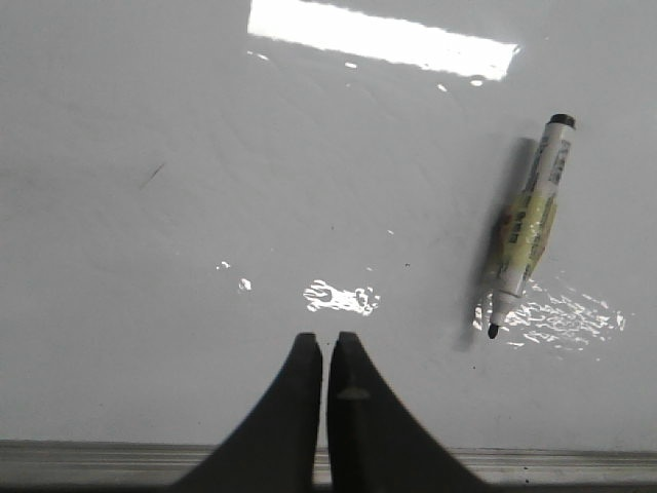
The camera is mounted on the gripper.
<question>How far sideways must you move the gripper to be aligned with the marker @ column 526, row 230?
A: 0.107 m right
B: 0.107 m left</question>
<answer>A: 0.107 m right</answer>
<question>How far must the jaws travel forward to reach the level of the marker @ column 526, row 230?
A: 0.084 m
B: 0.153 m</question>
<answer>B: 0.153 m</answer>
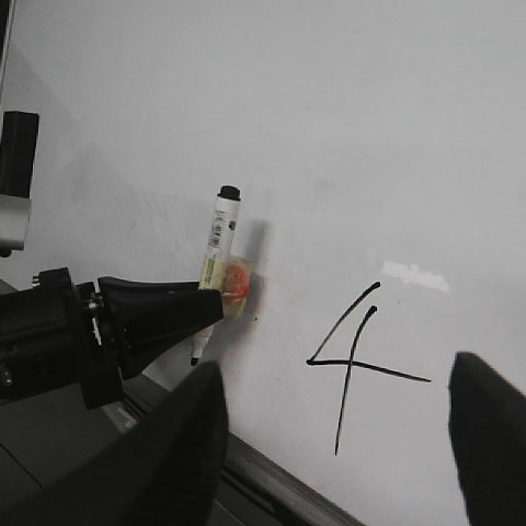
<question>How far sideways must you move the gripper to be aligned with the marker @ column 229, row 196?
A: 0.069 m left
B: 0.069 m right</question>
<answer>A: 0.069 m left</answer>
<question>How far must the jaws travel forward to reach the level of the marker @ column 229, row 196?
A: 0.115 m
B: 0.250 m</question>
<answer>B: 0.250 m</answer>
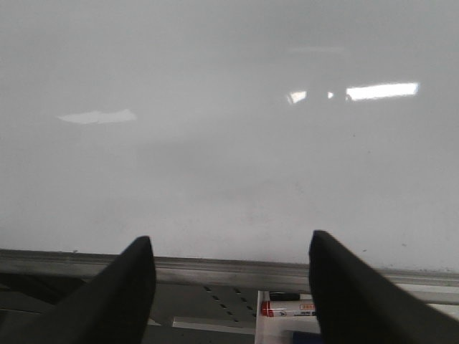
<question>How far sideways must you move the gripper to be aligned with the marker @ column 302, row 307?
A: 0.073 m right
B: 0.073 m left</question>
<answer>A: 0.073 m right</answer>
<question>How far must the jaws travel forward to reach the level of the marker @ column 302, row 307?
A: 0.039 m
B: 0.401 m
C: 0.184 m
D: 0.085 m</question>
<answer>C: 0.184 m</answer>
